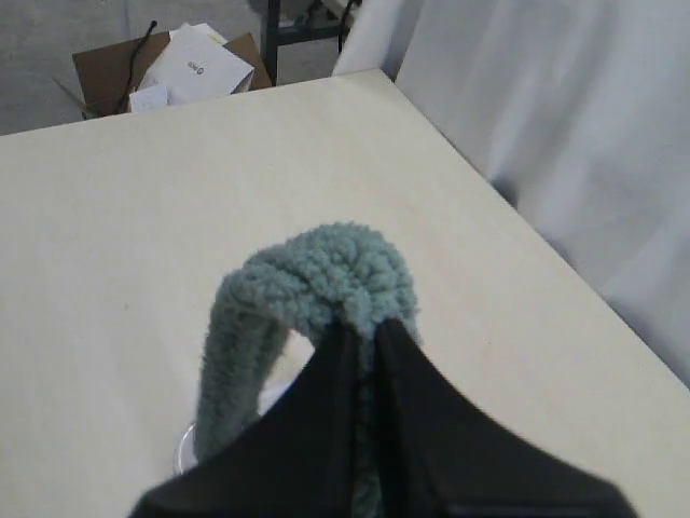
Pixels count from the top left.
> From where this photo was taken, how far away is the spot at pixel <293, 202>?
56.3 centimetres
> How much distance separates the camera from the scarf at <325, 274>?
12.5 centimetres
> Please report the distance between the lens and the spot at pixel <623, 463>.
44.5 centimetres
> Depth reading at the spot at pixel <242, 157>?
59.2 centimetres
